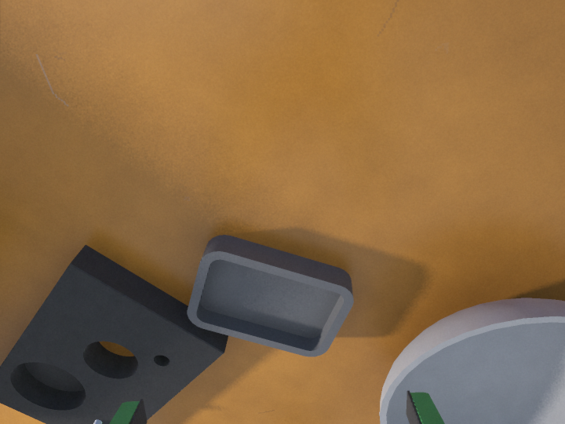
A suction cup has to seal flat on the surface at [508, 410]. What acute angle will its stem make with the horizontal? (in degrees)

About 63°.

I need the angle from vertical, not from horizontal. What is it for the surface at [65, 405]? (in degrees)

About 0°.

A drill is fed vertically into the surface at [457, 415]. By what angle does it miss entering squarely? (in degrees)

About 33°.

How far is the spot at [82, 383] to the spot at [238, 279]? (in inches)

About 4 in.

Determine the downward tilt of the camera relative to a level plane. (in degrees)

About 59°.

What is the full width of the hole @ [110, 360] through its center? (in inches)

About 1 in.

